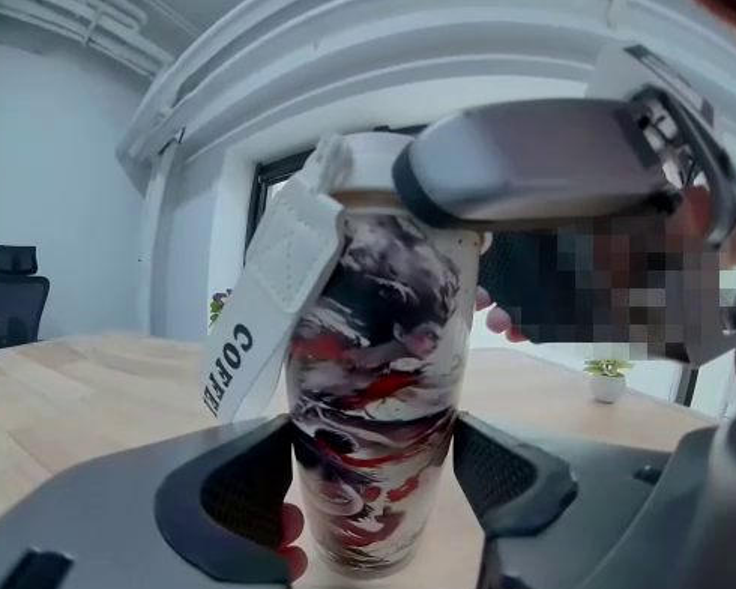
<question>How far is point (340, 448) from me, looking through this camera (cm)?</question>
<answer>Around 6 cm.</answer>
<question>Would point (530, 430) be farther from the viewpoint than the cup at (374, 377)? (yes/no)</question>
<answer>Yes.</answer>
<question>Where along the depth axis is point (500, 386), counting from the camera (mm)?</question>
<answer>Around 336 mm.</answer>
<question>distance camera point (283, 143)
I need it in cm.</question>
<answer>Around 121 cm.</answer>
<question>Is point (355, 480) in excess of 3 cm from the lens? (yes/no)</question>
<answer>Yes.</answer>
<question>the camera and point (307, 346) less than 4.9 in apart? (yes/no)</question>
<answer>Yes.</answer>
